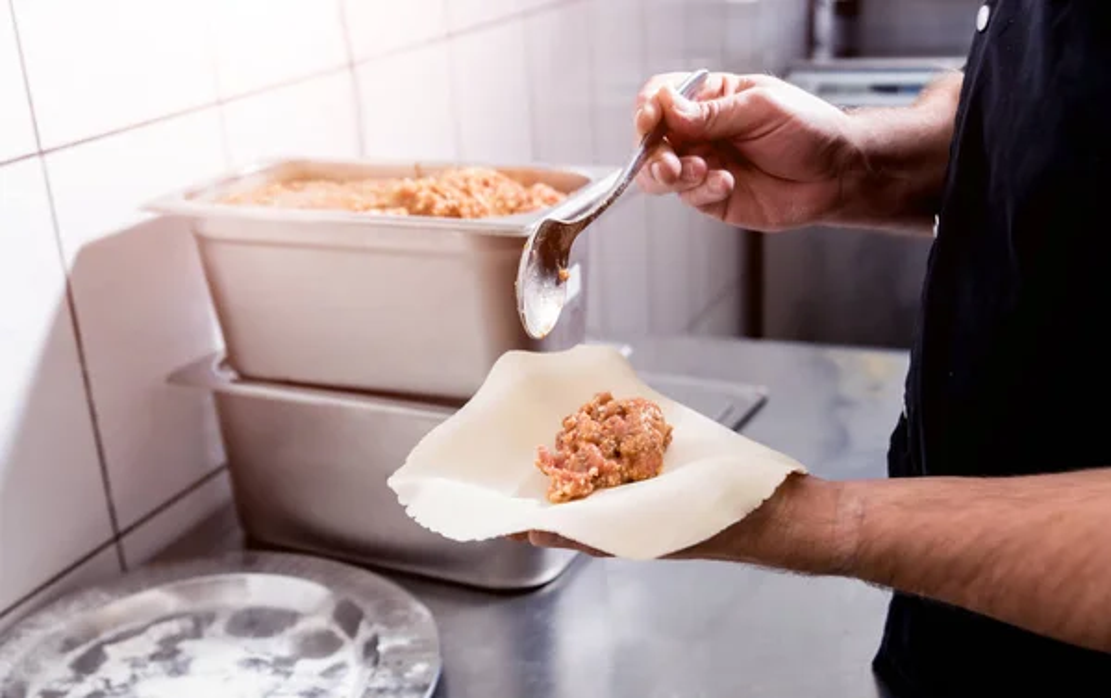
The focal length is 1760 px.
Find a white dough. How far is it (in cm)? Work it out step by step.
Location: (608, 521)
Opposite edges: (411, 454), (804, 469)
Apparent size = sqrt((804 - 411)^2 + (469 - 454)^2) = 393 px
True size ≈ 22.2 cm
Distance from the camera = focal length * true size / apparent size = 1760 * 22.2 / 393 = 99.4 cm
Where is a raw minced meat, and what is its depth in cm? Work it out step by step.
Location: (408, 193)
Opposite edges: (223, 200), (563, 197)
Apparent size = sqrt((563 - 223)^2 + (200 - 197)^2) = 340 px
True size ≈ 23.3 cm
Distance from the camera = focal length * true size / apparent size = 1760 * 23.3 / 340 = 120.6 cm
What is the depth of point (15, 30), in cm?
111.7
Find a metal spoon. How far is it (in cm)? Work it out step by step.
Location: (563, 236)
Opposite edges: (521, 323), (695, 71)
Apparent size = sqrt((695 - 521)^2 + (323 - 71)^2) = 306 px
True size ≈ 18.5 cm
Distance from the camera = focal length * true size / apparent size = 1760 * 18.5 / 306 = 106.4 cm
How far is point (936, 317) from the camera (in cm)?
105.6
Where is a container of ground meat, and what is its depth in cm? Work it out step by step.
Location: (378, 267)
Opposite edges: (204, 271), (586, 263)
Apparent size = sqrt((586 - 204)^2 + (271 - 263)^2) = 382 px
True size ≈ 25.1 cm
Distance from the camera = focal length * true size / apparent size = 1760 * 25.1 / 382 = 115.6 cm
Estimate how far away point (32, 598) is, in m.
1.16
